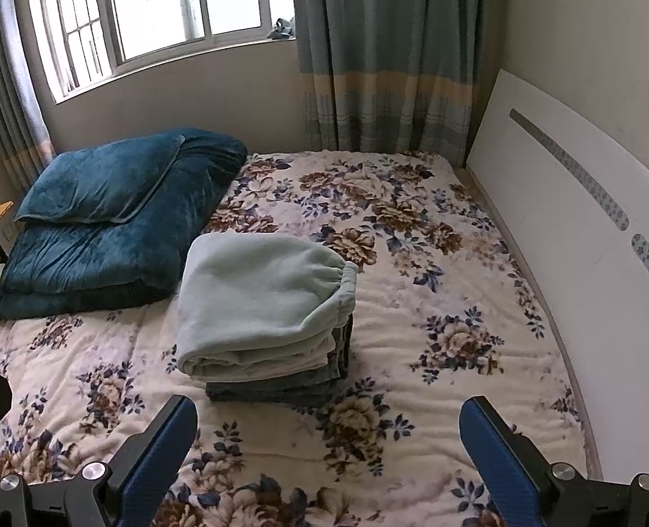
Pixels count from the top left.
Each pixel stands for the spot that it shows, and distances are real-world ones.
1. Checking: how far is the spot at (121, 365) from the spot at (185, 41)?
Looks like 177.6 centimetres.
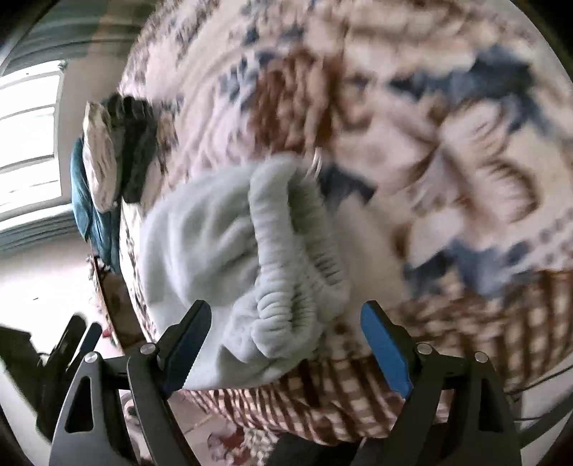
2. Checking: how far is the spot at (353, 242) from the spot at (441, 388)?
Looks like 14.5 centimetres.
